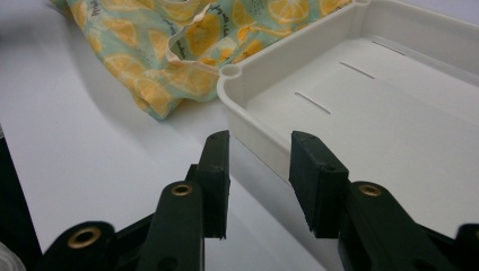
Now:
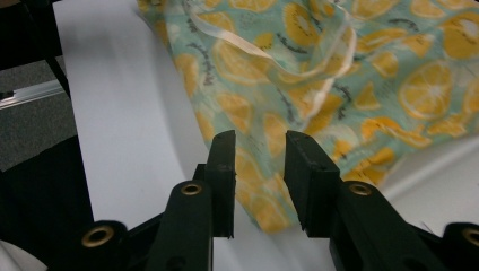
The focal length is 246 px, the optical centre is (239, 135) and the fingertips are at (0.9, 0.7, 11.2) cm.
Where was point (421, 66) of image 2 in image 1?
out of view
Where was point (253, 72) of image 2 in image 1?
[135, 3]
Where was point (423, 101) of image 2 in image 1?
[285, 9]
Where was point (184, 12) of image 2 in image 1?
out of view
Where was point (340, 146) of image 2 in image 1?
[224, 53]
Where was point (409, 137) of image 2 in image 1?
[273, 30]
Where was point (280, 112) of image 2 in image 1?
[163, 29]
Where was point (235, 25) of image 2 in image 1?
out of view
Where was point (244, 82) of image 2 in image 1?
[127, 9]
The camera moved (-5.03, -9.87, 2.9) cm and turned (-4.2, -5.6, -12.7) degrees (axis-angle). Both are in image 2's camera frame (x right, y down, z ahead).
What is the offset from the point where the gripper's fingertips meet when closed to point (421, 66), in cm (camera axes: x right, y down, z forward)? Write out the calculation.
In image 1: out of view, so can't triangulate
Depth by eye ≈ 20.4 cm
Right of the camera ≈ 15.3 cm
Down from the camera ≈ -5.8 cm
Offset = (right, down, depth) − fingertips = (15.3, -5.8, 20.4) − (0.9, 0.7, 11.2) = (14.4, -6.5, 9.2) cm
Is that point where the fingertips would close? no
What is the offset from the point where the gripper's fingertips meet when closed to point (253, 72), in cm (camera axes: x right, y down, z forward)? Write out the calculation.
In image 1: (135, 3)
Lens distortion: small
Corrected for the turn = (135, 3) rotated by (4.2, 5.6, 12.7) degrees = (192, -34)
Disparity in y = -34 − 72 = -106 px
Pixels from centre = -34 − 135 = -169 px
Depth = (focal length × move down − pixels from centre × move ahead) ÷ disparity = (246 × (-9.87) − (-169) × 2.9) ÷ (-106) = (-2428.02 − (-490.1)) ÷ (-106) = -1937.92 ÷ (-106) = 18.3 cm
Right of the camera = (x − centre x) × depth ÷ focal length = (253 − 239) × 18.3 ÷ 246 = 1.0 cm
Down from the camera = (y − centre y) × depth ÷ focal length = (72 − 135) × 18.3 ÷ 246 = -4.7 cm
Offset = (right, down, depth) − fingertips = (1.0, -4.7, 18.3) − (0.9, 0.7, 11.2) = (0.1, -5.4, 7.1) cm
Is that point where the fingertips would close? no
